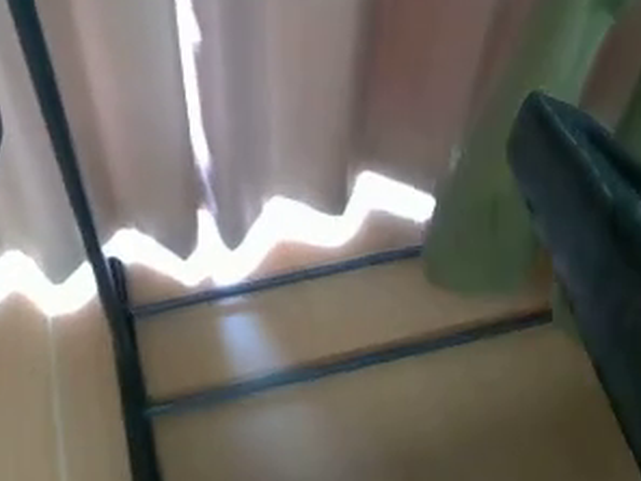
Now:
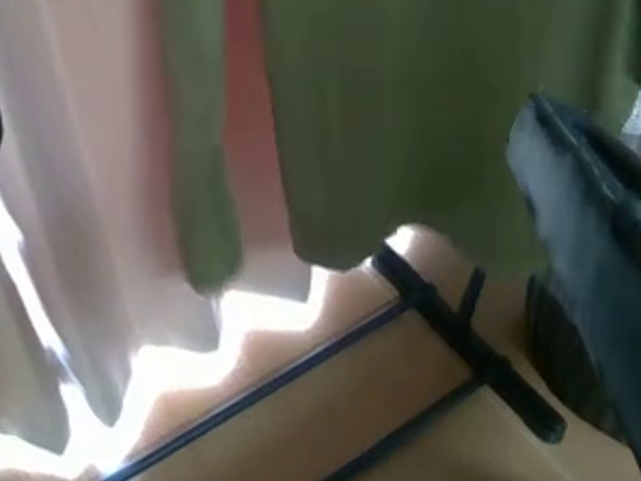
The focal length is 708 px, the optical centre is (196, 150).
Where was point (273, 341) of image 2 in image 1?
[390, 224]
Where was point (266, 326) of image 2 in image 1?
[389, 209]
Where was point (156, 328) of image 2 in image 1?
[293, 181]
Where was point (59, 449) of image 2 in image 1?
[184, 256]
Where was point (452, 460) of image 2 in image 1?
[539, 369]
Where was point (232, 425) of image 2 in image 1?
[338, 284]
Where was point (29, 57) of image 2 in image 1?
out of view
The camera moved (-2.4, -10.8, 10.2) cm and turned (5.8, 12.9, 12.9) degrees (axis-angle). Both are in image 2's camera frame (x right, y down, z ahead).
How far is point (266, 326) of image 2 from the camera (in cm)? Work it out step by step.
In image 1: (389, 209)
Lens distortion: small
Corrected for the turn = (389, 209) rotated by (-5.8, -12.9, -12.9) degrees = (243, 252)
Shift in y = 252 - 326 = -74 px
Pixels from centre = 252 - 150 = 102 px
Depth = (focal length * move down - pixels from centre * move ahead) / shift = (708 * (-10.8) - 102 * 10.2) / (-74) = (-7646.4 - 1040.4) / (-74) = -8686.8 / (-74) = 117.4 cm
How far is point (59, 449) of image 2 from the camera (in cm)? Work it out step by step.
In image 1: (184, 256)
Lens distortion: small
Corrected for the turn = (184, 256) rotated by (-5.8, -12.9, -12.9) degrees = (54, 353)
Shift in y = 353 - 449 = -96 px
Pixels from centre = 353 - 150 = 203 px
Depth = (focal length * move down - pixels from centre * move ahead) / shift = (708 * (-10.8) - 203 * 10.2) / (-96) = (-7646.4 - 2070.6) / (-96) = -9717 / (-96) = 101.2 cm
